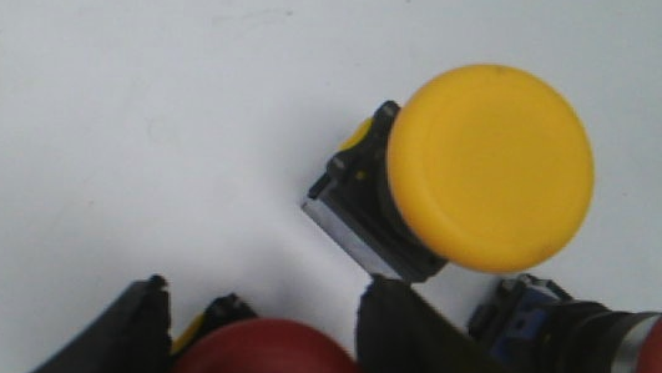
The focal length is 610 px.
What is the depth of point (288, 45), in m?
0.19
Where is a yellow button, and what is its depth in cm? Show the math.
Position in the image: (491, 157)
Endpoints: (436, 77), (544, 258)
Apparent size = √((544 − 436)² + (258 − 77)²) = 211 px
True size ≈ 3.8 cm
Depth = focal length × true size ÷ apparent size = 610 × 3.8 ÷ 211 = 11.0 cm
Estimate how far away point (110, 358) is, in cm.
8.2
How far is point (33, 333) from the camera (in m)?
0.17
